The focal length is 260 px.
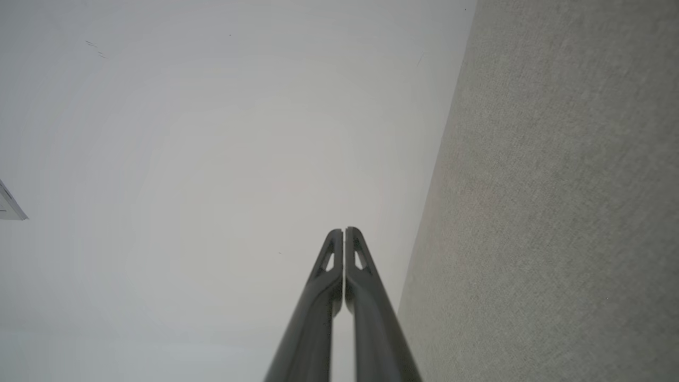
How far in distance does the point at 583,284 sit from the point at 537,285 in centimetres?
3.6

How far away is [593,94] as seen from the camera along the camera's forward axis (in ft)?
0.459

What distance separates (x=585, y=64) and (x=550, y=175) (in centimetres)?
6.9

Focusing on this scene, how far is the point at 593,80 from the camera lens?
14.0 centimetres

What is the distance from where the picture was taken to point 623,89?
123 millimetres

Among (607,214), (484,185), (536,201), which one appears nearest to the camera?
(607,214)

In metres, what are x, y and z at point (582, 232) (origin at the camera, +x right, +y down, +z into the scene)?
(0.143, 0.025, 0.147)

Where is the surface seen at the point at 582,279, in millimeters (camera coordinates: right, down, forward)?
(143, 53, 146)

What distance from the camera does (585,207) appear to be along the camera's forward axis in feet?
0.477

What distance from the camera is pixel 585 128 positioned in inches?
5.72

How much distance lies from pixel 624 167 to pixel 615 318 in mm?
79

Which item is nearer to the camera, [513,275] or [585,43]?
[585,43]

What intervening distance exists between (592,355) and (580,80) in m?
0.160

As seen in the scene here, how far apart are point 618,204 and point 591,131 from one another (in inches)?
1.70

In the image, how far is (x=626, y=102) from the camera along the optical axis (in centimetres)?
12.2

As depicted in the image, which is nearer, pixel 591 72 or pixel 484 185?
pixel 591 72

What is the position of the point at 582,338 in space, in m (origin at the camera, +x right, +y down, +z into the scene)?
(0.144, 0.088, 0.145)

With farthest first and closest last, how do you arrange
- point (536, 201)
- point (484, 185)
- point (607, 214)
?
point (484, 185), point (536, 201), point (607, 214)

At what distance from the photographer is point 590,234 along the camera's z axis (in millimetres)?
142

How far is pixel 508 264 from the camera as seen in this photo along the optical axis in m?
0.211

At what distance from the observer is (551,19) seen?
171 millimetres

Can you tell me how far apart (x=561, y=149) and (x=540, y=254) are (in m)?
0.073
